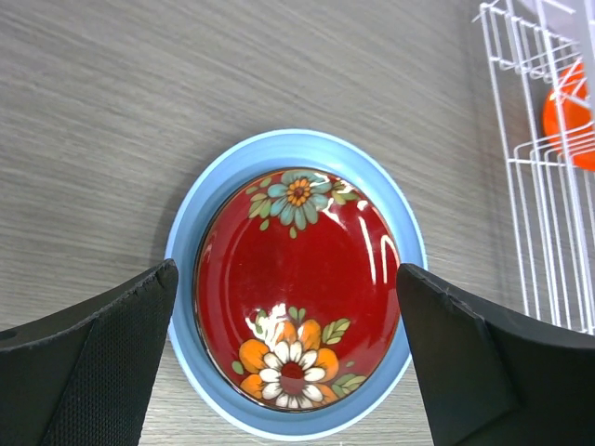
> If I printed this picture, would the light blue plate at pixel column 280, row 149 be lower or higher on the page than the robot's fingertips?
The light blue plate at pixel column 280, row 149 is higher in the picture.
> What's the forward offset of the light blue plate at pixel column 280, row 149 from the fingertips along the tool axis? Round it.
Still 12 centimeters.
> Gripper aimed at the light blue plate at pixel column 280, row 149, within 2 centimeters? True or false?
false
